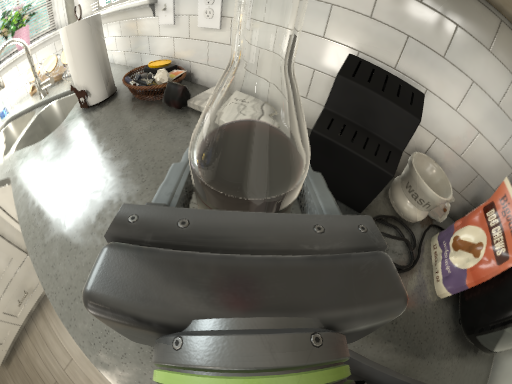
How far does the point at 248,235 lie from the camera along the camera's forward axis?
6.9 cm

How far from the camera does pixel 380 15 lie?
21.9 centimetres

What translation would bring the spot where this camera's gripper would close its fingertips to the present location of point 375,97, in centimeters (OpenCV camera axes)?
(18.4, -11.3, 8.4)

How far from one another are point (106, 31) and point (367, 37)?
1.089 metres

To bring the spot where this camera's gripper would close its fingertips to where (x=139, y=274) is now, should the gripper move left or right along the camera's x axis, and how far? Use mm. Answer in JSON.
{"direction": "left", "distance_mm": 27}

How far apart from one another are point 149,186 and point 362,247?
354 mm

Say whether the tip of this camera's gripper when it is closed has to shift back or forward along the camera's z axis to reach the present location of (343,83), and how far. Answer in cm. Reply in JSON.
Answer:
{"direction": "forward", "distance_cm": 9.8}

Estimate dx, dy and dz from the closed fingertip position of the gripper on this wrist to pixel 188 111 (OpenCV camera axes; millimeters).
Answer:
(-165, -179, 317)

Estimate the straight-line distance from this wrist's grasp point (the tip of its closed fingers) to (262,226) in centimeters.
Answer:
9.7

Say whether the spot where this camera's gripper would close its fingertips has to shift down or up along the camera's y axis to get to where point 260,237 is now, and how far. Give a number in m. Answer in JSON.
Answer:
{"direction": "down", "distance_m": 0.042}

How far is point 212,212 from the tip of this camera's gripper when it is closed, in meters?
0.092

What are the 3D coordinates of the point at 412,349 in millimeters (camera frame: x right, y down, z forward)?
(264, 266, 200)

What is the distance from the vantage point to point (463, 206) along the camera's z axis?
13.16 inches

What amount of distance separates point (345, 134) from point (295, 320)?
29.6 centimetres

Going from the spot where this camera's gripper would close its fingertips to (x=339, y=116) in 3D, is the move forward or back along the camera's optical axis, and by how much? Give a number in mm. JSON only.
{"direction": "forward", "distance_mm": 127}

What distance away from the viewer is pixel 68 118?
0.442m

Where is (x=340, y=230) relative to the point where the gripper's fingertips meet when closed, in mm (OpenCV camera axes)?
(41, 41, -86)

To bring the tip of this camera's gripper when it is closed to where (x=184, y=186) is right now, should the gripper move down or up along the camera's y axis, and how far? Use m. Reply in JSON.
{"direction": "down", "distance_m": 0.023}

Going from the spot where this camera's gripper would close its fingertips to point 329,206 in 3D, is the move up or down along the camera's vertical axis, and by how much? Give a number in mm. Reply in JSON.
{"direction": "down", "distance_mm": 34}

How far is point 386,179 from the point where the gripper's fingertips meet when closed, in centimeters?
23.5
